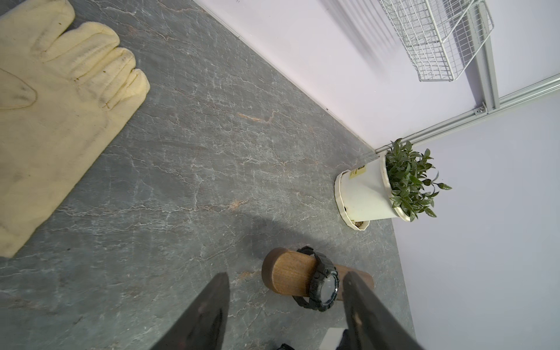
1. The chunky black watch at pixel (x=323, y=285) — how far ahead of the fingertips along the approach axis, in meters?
Roughly 0.106 meters.
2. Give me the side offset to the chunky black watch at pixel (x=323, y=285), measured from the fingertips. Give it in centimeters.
Roughly 5.5 centimeters to the right.
